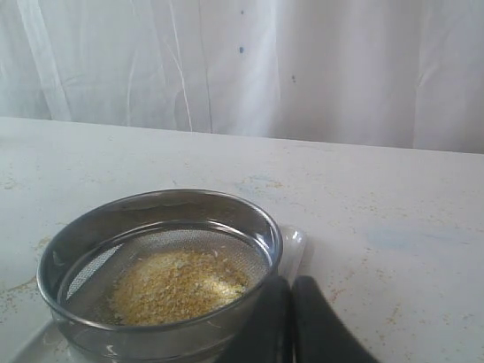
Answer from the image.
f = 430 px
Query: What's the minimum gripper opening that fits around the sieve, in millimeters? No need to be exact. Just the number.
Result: 186
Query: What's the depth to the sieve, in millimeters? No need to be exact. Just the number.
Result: 427
